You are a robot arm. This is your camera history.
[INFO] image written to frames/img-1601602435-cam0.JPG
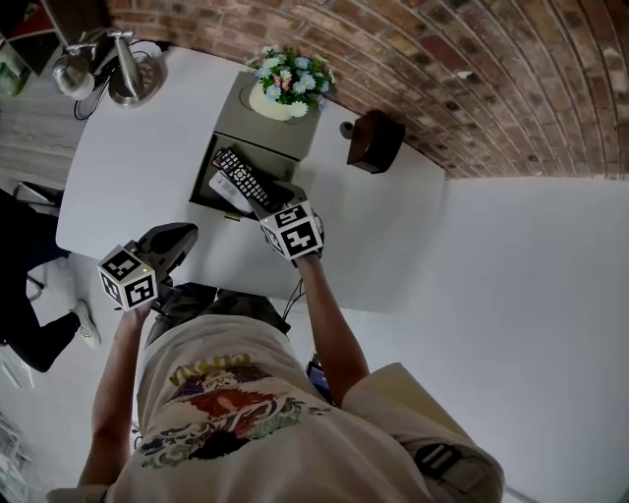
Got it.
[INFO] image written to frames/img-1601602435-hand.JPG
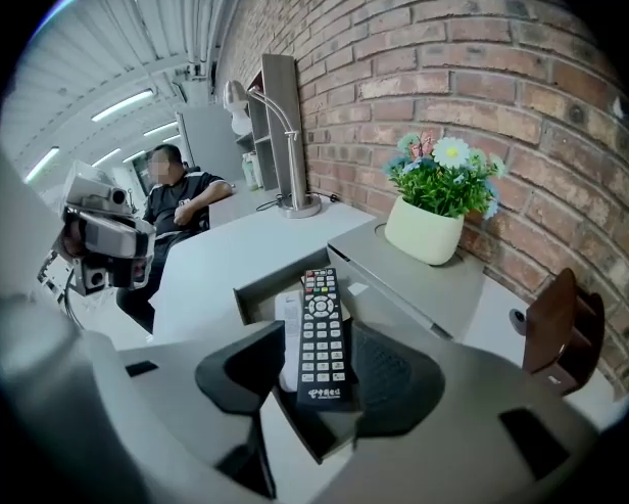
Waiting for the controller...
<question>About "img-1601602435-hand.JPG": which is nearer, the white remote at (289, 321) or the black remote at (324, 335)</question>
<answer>The black remote</answer>
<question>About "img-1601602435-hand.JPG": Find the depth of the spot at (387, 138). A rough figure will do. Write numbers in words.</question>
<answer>Thirty centimetres</answer>
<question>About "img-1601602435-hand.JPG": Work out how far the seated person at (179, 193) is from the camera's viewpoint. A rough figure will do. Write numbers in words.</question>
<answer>Seventy-eight centimetres</answer>
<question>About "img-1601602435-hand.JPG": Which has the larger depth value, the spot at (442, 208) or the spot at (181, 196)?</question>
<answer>The spot at (181, 196)</answer>
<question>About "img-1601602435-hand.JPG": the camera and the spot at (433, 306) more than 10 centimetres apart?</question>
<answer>Yes</answer>
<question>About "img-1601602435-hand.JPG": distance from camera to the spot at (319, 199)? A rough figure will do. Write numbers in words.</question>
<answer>Fifty-one centimetres</answer>
